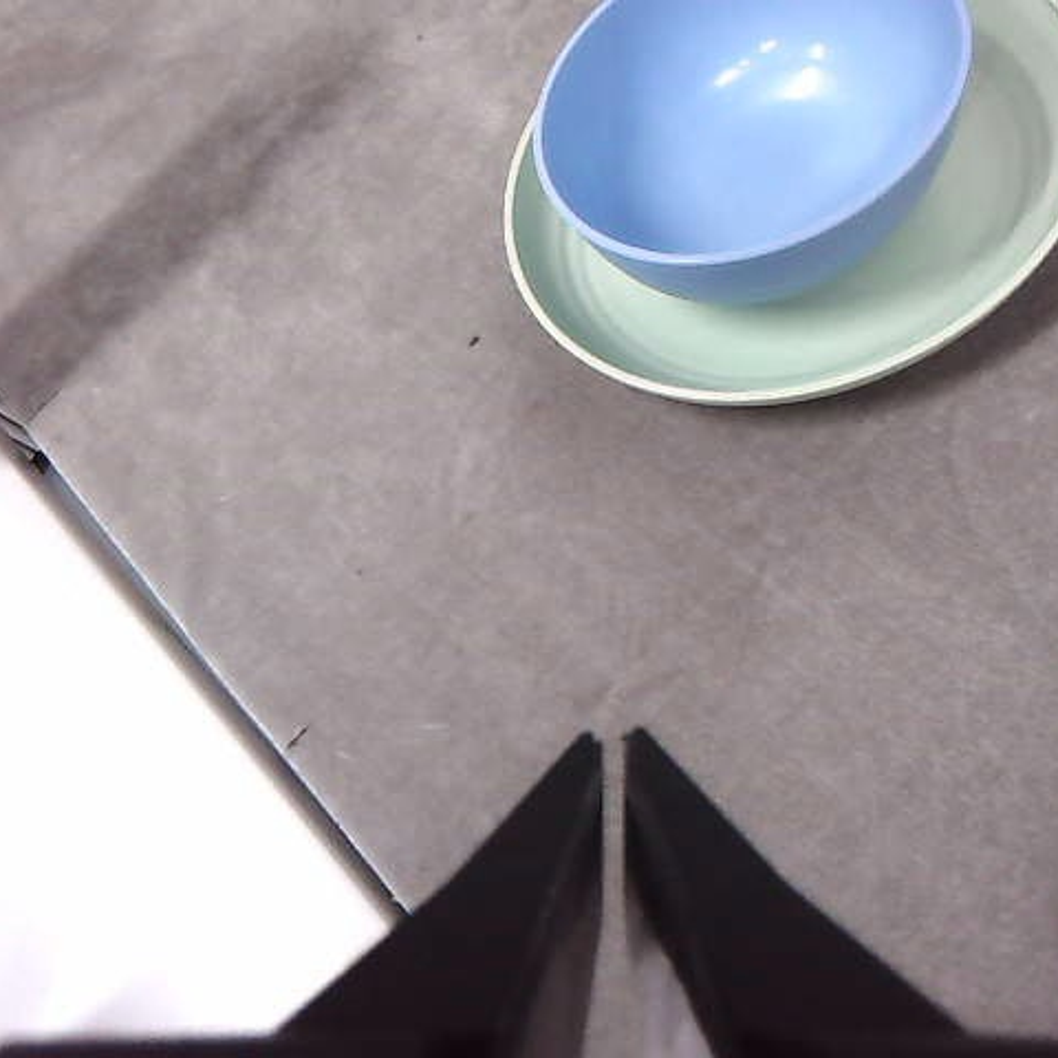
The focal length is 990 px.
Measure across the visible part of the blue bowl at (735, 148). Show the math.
Actual size ≈ 12.9 cm
Edges: (534, 150), (942, 150)
Size in the image = 942 − 534 = 408 px
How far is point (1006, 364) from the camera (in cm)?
30.6
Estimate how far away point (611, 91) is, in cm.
35.8
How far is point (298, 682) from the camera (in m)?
0.342
